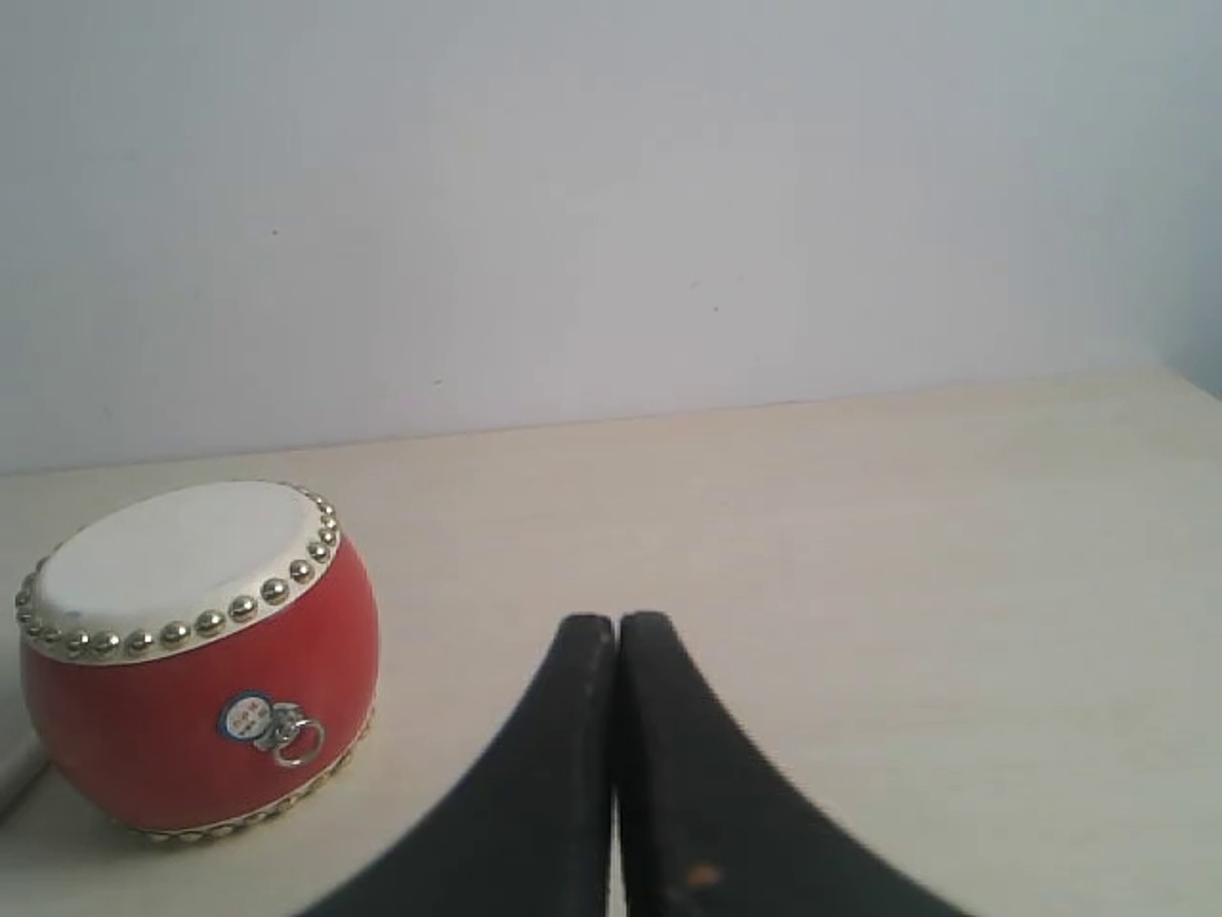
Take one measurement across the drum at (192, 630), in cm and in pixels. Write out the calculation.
True span ≈ 14.3 cm
Edges: (141, 502), (267, 816)
Span in the image = sqrt((267 - 141)^2 + (816 - 502)^2) = 338 px
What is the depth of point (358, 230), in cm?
64.5
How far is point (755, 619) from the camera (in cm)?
47.4
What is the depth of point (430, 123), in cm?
61.4
